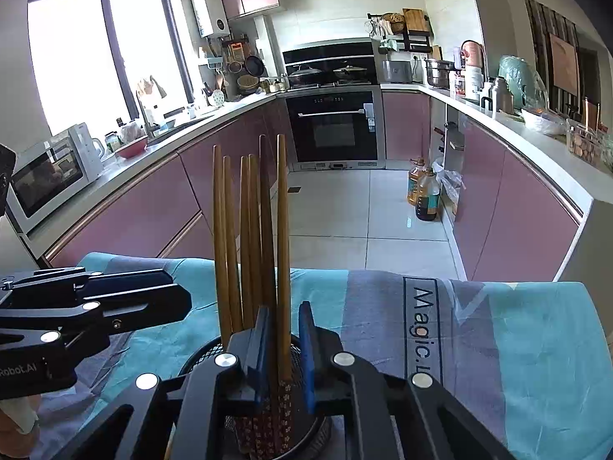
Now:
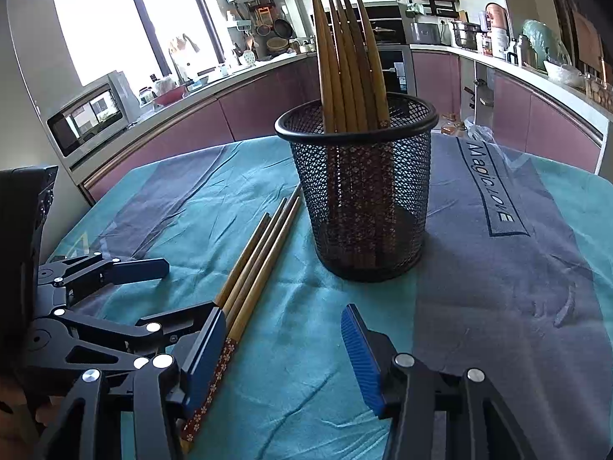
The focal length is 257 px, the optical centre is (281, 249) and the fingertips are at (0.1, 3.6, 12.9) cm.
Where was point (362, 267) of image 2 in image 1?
[258, 458]
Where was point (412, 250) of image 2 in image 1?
[311, 443]
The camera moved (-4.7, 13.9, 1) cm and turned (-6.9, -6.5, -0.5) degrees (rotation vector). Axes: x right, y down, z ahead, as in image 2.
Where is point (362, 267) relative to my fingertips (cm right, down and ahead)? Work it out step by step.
Same point in image 1: (258, 458)
Lens distortion: too large to triangulate
Depth by eye ~ 15.5 cm
Right of the camera ~ 5.1 cm
Down from the camera ~ 1.1 cm
From the fingertips = (right, down, depth) - fingertips = (5.1, 1.1, 15.5) - (0.1, 3.6, 12.9) = (5.0, -2.5, 2.6) cm
Between the fingers? no
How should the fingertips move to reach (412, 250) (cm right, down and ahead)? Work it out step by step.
Same point in image 1: (311, 443)
Lens distortion: too large to triangulate
Depth by eye ~ 14.8 cm
Right of the camera ~ 8.3 cm
Down from the camera ~ 0.1 cm
From the fingertips = (right, down, depth) - fingertips = (8.3, 0.1, 14.8) - (0.1, 3.6, 12.9) = (8.2, -3.5, 1.9) cm
Between the fingers? no
